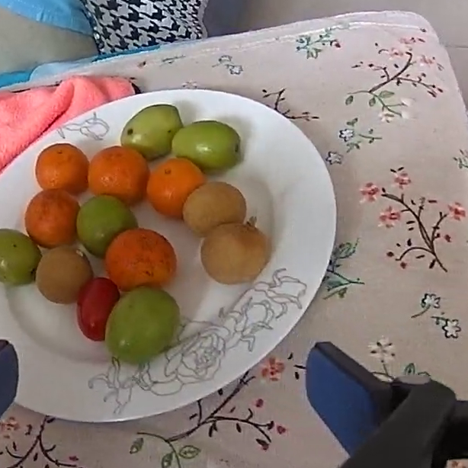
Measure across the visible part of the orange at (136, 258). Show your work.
Physical size ≈ 3.2 cm
Endpoints: (104, 263), (175, 254)
Size in pixels = √((175 − 104)² + (263 − 254)²) = 72 px
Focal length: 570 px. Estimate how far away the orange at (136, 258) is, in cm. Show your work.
Depth = focal length × physical size ÷ size in pixels = 570 × 3.2 ÷ 72 = 25.3 cm
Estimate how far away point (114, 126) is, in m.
0.343
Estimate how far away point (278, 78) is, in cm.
34.7
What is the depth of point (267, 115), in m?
0.304
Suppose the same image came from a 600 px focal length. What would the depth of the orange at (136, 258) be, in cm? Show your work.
Depth = focal length × physical size ÷ size in pixels = 600 × 3.2 ÷ 72 = 26.7 cm
